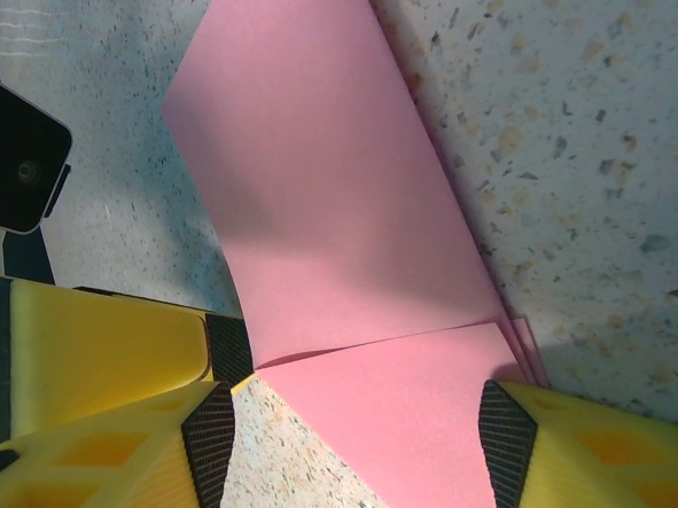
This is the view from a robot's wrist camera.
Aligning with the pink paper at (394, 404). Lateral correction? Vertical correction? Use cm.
right: 1.0 centimetres, down: 1.9 centimetres
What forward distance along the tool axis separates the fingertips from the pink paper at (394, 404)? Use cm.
roughly 1.7 centimetres
